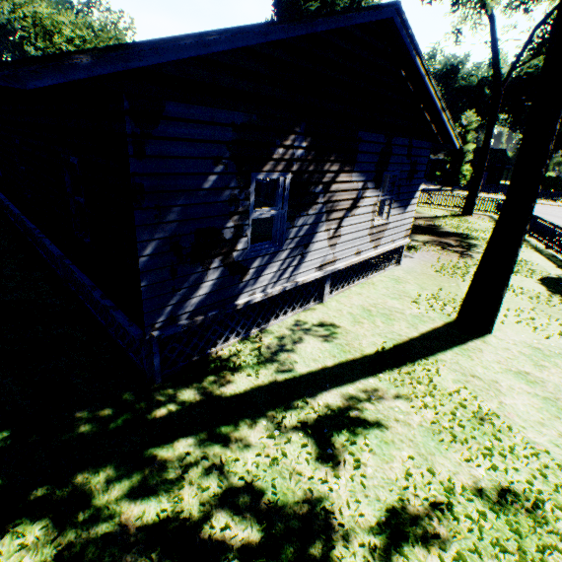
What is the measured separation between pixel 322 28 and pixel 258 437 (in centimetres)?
641

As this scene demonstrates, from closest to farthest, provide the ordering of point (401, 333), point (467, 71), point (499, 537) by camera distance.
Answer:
1. point (499, 537)
2. point (401, 333)
3. point (467, 71)

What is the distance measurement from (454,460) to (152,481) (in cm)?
423

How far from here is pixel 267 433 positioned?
4.89 m

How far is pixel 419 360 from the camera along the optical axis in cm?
691

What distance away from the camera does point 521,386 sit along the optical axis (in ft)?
21.1

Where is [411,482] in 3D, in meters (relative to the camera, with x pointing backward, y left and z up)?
(-4.39, -1.77, -2.73)

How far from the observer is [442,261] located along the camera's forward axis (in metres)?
13.3

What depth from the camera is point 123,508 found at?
12.4 feet

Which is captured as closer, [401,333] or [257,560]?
[257,560]

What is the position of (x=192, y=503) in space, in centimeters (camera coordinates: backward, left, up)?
(-390, 107, -268)

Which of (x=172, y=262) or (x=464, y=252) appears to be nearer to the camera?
(x=172, y=262)

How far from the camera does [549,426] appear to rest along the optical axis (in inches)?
218

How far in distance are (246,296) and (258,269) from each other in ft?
1.97

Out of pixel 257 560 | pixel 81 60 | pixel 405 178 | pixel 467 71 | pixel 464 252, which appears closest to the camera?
pixel 81 60

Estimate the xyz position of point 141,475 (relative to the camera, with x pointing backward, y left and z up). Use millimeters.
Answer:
(-4135, 1805, -2506)

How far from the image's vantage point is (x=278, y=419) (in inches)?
202

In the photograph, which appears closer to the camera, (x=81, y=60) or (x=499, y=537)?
(x=81, y=60)

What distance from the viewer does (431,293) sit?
10.0 m

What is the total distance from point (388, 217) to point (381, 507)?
815 cm

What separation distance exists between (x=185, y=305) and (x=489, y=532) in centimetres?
511

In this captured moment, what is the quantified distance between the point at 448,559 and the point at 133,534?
349 cm

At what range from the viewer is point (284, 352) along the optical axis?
22.1ft
